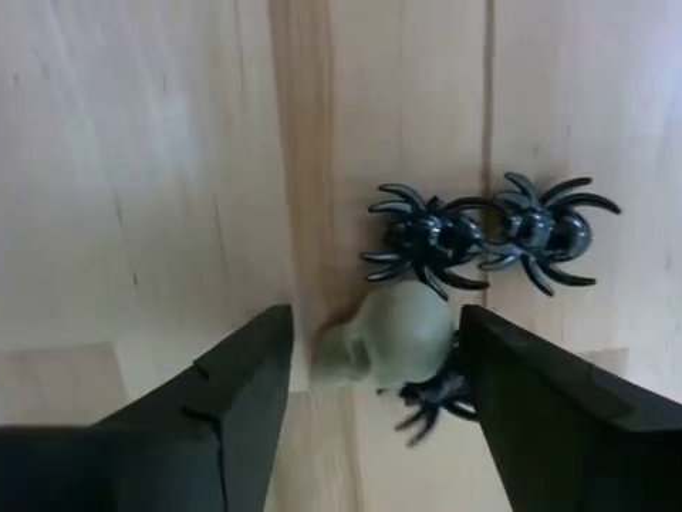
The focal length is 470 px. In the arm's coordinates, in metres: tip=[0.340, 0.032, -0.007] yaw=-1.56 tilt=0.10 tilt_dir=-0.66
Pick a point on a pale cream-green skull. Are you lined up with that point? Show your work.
Pale cream-green skull: at (397, 342)
Going straight down, the gripper lands at: (387, 332)
Offset right in the image ≈ 0.000 m
Offset up in the image ≈ 0.004 m
Image right, in the arm's axes = (cos(yaw), sin(yaw)) = (cos(-1.56), sin(-1.56)) = (0.011, -1.000)
Image up, in the arm's axes = (-sin(yaw), cos(yaw)) = (1.000, 0.011)
Move = offset right · image right + offset up · image up = 0.000 · (0.011, -1.000) + 0.004 · (1.000, 0.011) = (0.004, 0.000) m
New position = tip + move = (0.340, 0.032) + (0.004, 0.000) = (0.344, 0.032) m
Distance to move = √(0.004² + 0.000²) = 0.004 m
Lined up (within 0.02 m)? 0.004 < 0.02, so yes
